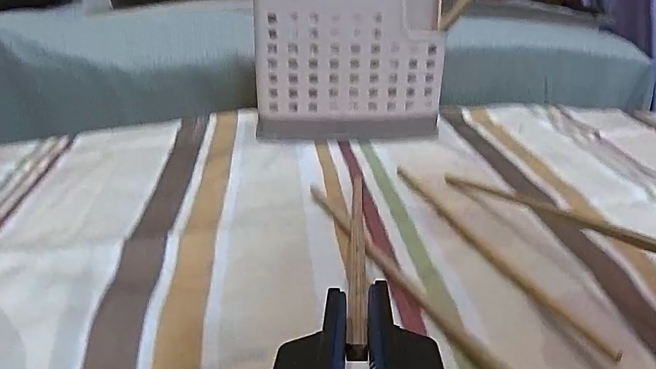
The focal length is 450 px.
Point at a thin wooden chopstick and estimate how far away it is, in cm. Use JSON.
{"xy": [416, 185], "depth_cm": 35.6}
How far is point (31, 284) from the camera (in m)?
0.220
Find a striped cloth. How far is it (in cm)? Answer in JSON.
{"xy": [63, 284], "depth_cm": 22.5}
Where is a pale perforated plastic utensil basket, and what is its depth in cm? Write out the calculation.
Position in the image: (347, 63)
Edges: (255, 63), (443, 63)
Span in pixels = 443 - 255 = 188 px
Physical span ≈ 17.9 cm
Distance from the camera = focal length × physical span / span in pixels = 450 × 17.9 / 188 = 42.8 cm
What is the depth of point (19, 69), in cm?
47.4
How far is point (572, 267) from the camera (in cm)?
26.4
